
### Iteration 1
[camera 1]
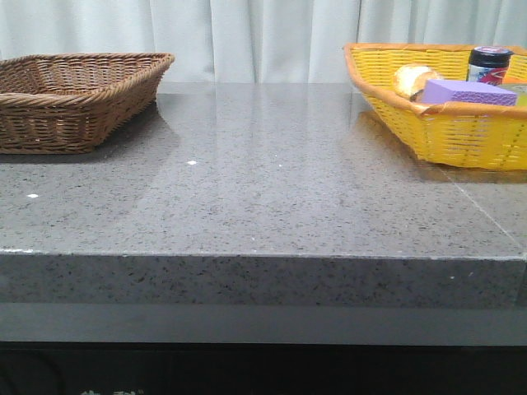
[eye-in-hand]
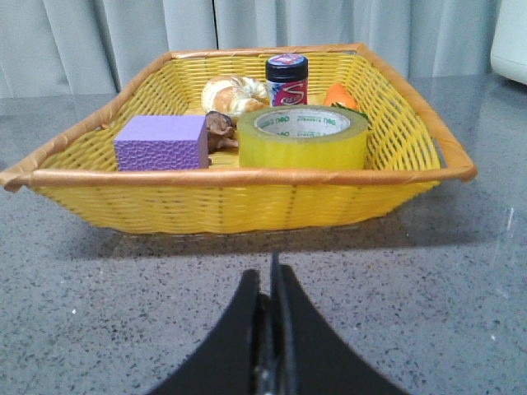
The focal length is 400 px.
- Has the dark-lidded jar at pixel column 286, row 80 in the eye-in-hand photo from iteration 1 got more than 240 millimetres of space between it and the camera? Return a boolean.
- True
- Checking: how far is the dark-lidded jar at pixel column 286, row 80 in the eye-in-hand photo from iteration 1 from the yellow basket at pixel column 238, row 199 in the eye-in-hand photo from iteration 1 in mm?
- Straight-line distance, the dark-lidded jar at pixel column 286, row 80 in the eye-in-hand photo from iteration 1 to the yellow basket at pixel column 238, row 199 in the eye-in-hand photo from iteration 1: 224 millimetres.

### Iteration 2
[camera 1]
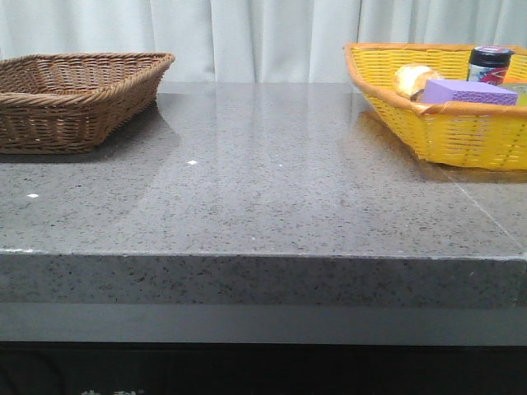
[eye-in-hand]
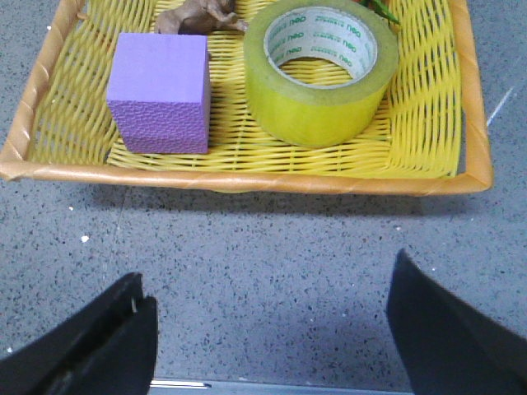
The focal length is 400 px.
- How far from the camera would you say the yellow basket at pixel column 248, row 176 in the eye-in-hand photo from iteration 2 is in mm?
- The yellow basket at pixel column 248, row 176 in the eye-in-hand photo from iteration 2 has a depth from the camera of 234 millimetres.
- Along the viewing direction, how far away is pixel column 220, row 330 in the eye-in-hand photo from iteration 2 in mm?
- The range from the camera to pixel column 220, row 330 in the eye-in-hand photo from iteration 2 is 258 millimetres.
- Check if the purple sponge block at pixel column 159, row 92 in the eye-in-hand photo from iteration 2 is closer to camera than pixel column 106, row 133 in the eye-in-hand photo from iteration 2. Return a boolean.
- True
